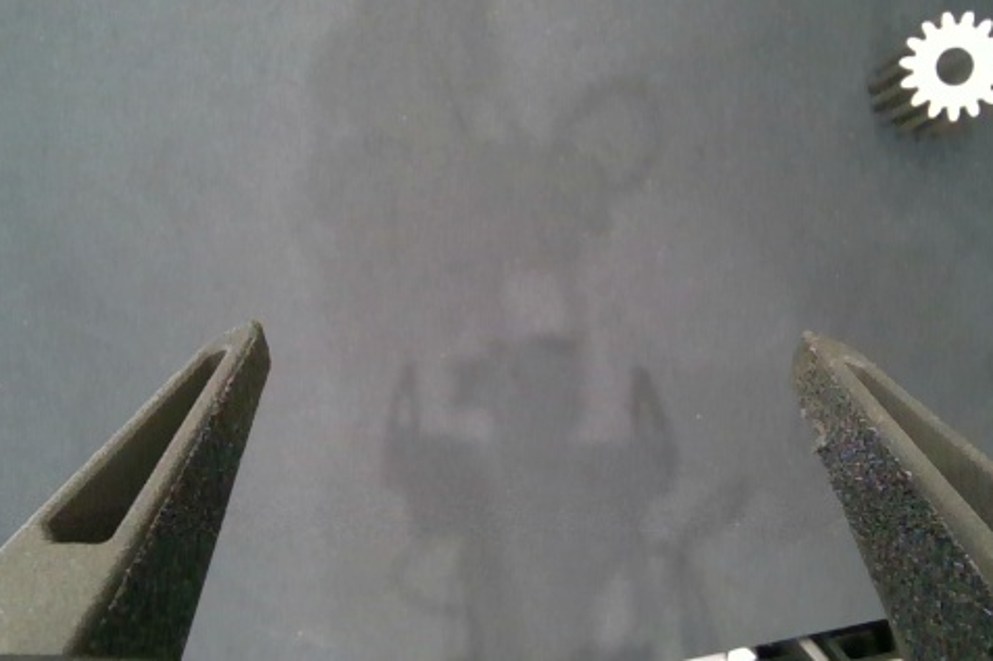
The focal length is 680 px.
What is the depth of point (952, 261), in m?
0.299
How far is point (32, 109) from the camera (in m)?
0.317
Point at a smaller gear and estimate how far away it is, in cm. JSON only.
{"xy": [943, 78], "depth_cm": 28.1}
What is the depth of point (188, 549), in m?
0.090
